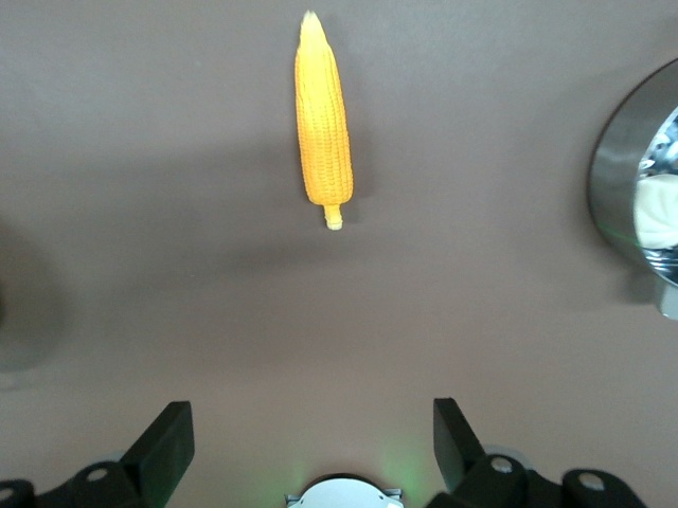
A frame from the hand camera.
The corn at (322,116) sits 39.4 centimetres from the camera.
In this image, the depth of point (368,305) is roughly 51.1 centimetres.
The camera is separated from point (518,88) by 41.1 centimetres.
